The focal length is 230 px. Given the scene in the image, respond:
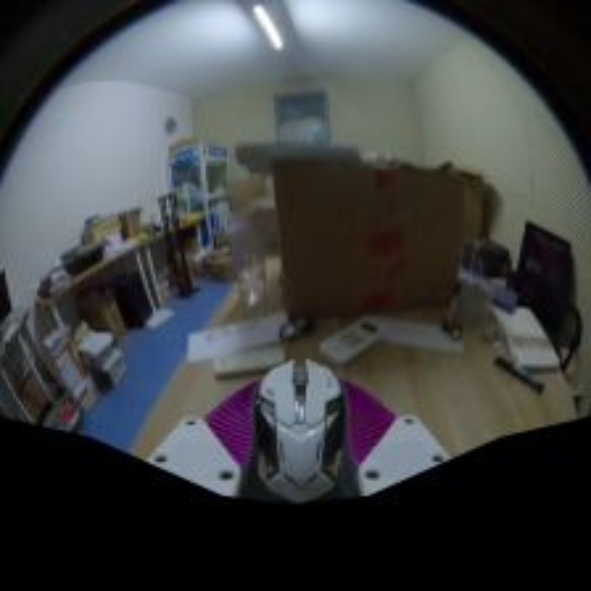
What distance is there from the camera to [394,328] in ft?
1.40

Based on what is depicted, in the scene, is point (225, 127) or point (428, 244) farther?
point (225, 127)

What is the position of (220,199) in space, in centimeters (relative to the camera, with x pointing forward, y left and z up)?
(313.0, 113.5, 143.9)

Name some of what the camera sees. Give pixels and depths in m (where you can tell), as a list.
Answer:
- mouse [299, 423]
- chair [542, 296]
- floor [167, 362]: 1.374 m

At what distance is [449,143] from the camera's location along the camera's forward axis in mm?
1905

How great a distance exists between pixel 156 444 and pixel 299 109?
13.342 ft

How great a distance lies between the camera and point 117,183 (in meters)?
1.75

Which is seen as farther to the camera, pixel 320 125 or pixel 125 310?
pixel 320 125

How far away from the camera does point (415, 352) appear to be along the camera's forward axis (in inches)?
14.11

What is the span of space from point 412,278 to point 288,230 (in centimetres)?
27.4

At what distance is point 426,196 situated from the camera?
1.202 ft

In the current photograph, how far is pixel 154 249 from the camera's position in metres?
2.34

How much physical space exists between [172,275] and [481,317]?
2786 mm

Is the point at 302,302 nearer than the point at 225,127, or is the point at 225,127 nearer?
the point at 302,302

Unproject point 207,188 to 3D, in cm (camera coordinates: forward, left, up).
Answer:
(279.3, 123.1, 147.6)

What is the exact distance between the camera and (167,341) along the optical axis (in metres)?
1.59

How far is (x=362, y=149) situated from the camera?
293.9 centimetres

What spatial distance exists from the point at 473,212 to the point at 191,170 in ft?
11.44
